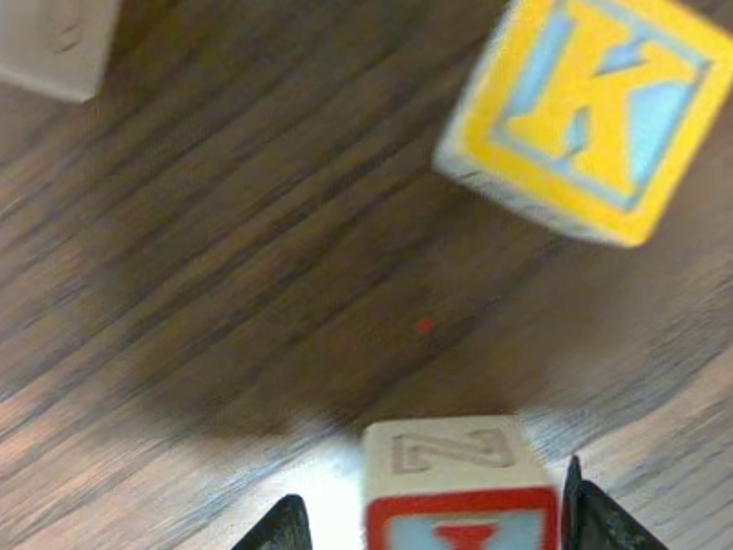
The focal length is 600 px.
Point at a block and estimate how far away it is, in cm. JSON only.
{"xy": [604, 75], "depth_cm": 7.8}
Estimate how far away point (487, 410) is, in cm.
11.8
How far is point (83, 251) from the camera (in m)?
0.106
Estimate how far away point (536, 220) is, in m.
0.108
